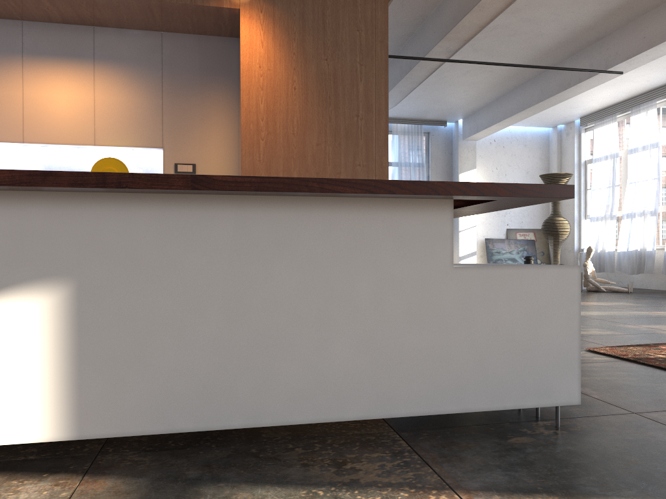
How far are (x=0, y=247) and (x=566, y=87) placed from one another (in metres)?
9.51

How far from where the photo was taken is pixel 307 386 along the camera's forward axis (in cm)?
203

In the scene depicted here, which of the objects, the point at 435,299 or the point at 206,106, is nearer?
the point at 435,299

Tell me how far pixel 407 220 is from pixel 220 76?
303cm

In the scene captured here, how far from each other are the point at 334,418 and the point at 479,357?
59 cm

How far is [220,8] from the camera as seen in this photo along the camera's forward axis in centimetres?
402

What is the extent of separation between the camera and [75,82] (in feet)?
14.1

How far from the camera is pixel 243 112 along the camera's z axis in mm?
4031

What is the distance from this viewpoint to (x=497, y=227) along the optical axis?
1461 cm

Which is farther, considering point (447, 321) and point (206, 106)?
point (206, 106)

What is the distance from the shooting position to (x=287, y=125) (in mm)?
4102

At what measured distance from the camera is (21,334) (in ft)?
5.99

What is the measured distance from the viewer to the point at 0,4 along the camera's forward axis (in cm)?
394

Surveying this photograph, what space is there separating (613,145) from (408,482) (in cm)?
1268

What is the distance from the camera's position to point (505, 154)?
1464 cm

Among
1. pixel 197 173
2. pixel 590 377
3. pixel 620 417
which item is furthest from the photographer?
pixel 197 173

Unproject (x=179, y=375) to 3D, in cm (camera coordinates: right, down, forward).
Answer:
(-60, 38, 194)

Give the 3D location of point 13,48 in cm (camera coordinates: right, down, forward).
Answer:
(-251, -156, 420)

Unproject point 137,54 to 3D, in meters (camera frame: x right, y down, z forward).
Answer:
(-1.68, -1.59, 4.39)

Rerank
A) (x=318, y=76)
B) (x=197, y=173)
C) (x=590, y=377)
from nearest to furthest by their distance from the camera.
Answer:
(x=590, y=377), (x=318, y=76), (x=197, y=173)

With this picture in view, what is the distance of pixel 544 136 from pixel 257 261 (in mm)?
14255

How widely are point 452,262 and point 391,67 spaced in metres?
8.09

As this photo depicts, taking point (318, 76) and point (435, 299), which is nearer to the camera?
point (435, 299)
